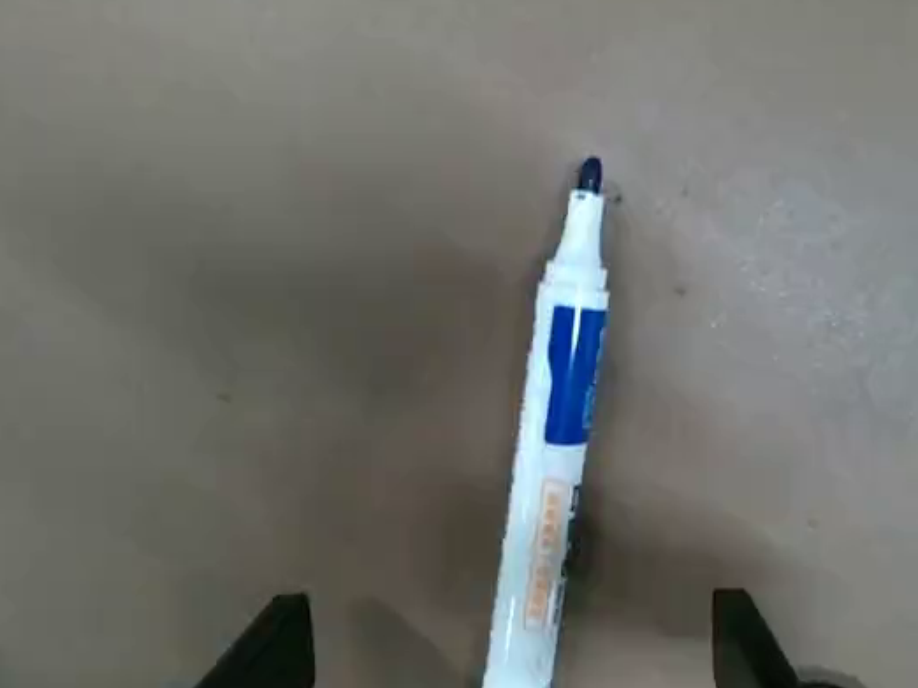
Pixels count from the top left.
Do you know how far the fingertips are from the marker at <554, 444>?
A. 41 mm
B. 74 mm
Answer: A
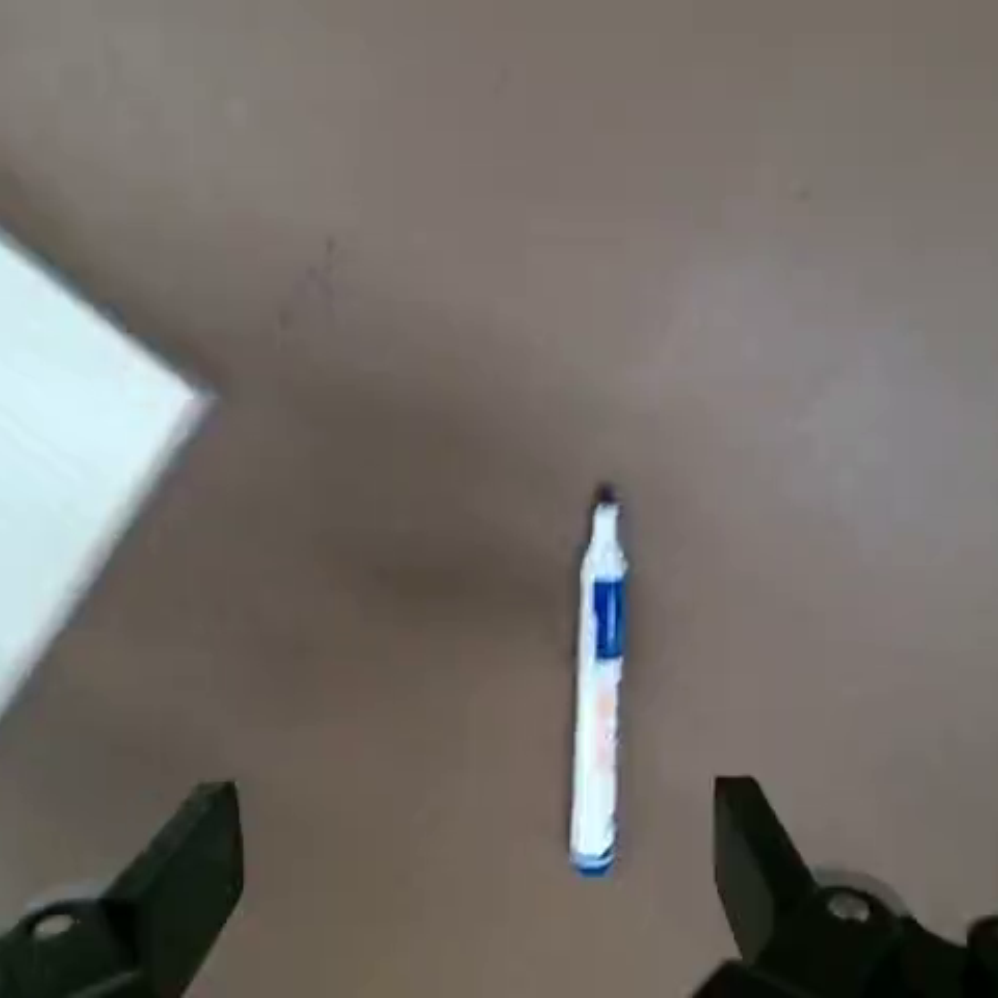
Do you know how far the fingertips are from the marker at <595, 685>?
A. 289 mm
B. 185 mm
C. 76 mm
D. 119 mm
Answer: D
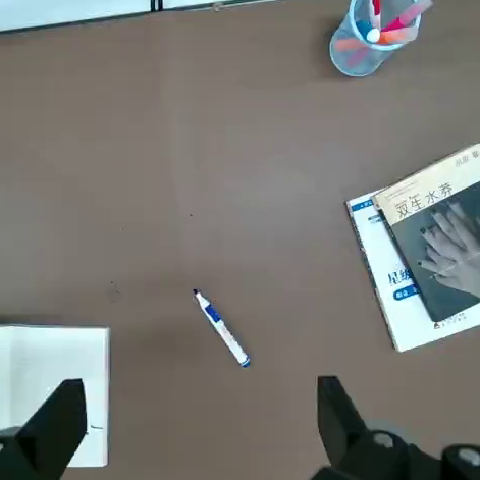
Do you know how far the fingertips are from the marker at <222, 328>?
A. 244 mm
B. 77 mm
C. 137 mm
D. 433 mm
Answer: D
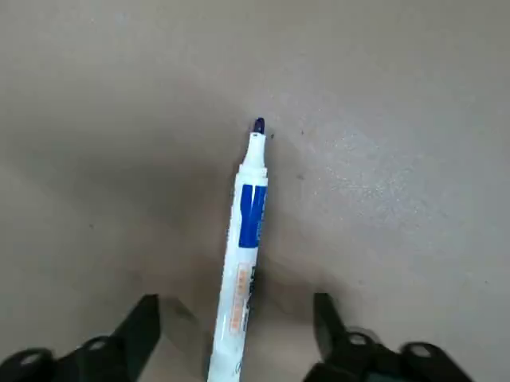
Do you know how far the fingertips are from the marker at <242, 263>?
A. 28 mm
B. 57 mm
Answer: A
